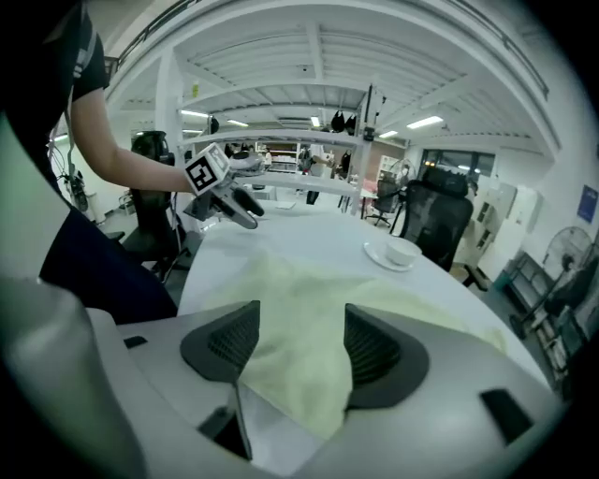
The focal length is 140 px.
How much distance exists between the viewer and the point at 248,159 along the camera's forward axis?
1.189 meters

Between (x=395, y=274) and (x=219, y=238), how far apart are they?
0.508 meters

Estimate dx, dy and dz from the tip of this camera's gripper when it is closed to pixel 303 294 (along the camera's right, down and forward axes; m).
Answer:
(0.012, 0.059, 0.155)

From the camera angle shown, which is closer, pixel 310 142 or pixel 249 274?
pixel 249 274

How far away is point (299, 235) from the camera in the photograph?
0.453 metres

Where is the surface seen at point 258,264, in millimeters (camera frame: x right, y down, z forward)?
(-100, 65, 322)

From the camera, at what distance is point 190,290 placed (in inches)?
9.08

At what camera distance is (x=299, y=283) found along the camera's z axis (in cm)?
28.3

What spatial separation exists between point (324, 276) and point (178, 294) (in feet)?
4.037

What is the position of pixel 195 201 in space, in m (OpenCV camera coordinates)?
(-0.229, -0.076, 0.258)

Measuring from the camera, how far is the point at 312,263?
34.2cm

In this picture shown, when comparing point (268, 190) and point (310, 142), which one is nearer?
point (310, 142)

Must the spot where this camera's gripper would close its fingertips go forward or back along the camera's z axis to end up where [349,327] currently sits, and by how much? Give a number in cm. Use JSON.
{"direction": "back", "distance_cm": 3.0}

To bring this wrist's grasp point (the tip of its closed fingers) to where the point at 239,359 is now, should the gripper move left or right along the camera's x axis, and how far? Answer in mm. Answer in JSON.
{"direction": "left", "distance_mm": 29}

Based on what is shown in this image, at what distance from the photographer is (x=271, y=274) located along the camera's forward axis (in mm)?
299

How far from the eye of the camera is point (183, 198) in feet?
4.490

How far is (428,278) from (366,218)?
323.7 cm

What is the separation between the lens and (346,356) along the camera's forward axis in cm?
16.4

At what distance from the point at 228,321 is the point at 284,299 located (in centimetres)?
20.2

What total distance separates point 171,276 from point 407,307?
1.592 meters

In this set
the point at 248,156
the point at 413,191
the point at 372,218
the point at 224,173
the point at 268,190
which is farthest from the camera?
the point at 372,218

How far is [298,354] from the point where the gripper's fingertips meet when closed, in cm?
13.2

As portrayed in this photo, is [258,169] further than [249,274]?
Yes

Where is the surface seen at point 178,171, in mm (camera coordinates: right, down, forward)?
(-267, -142, 232)

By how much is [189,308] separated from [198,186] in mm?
227

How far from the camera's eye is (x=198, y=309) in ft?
0.663

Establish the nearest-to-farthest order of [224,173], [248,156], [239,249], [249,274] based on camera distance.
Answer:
[224,173], [249,274], [239,249], [248,156]
